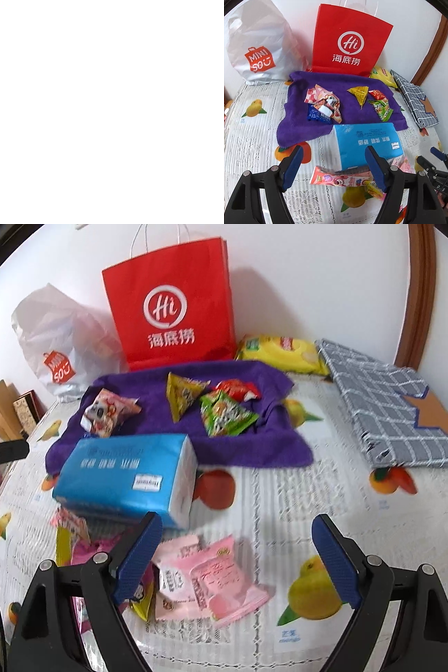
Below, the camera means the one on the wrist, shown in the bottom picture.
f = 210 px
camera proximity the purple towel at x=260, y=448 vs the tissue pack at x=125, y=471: The tissue pack.
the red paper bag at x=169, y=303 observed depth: 29.8 cm.
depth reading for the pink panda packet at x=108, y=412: 27.1 cm.
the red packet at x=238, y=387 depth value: 31.0 cm.
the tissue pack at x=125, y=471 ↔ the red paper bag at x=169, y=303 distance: 29.6 cm.
